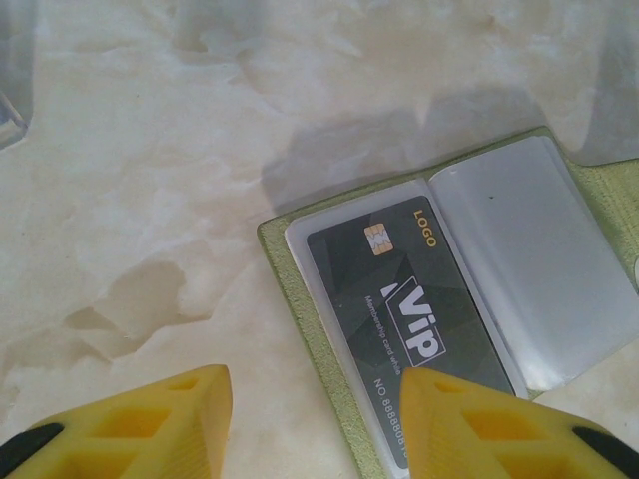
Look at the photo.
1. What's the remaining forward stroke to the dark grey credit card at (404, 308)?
About 5.0 cm along the axis.
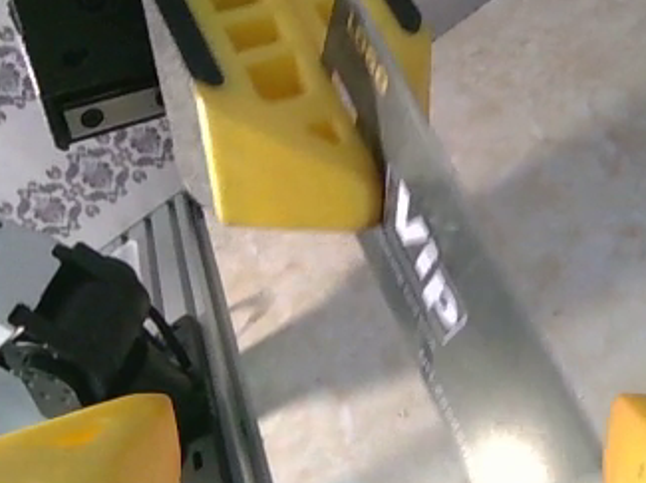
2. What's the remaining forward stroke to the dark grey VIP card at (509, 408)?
About 2.0 cm along the axis.
